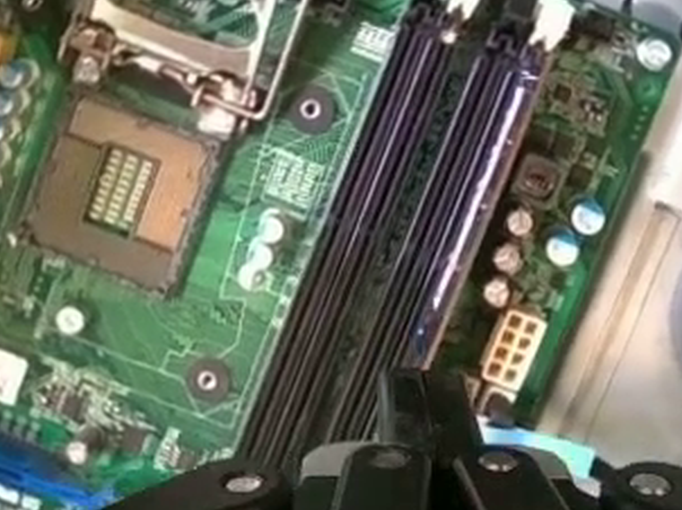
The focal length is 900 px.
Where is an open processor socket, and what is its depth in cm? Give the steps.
Pixel: (125, 188)
Endpoints: (45, 167), (198, 221)
Size in the image = sqrt((198 - 45)^2 + (221 - 167)^2) = 162 px
Real size ≈ 4.1 cm
Distance = focal length * real size / size in the image = 900 * 4.1 / 162 = 22.8 cm
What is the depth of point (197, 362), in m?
0.230
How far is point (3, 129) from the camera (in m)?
0.219
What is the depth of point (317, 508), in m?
0.111
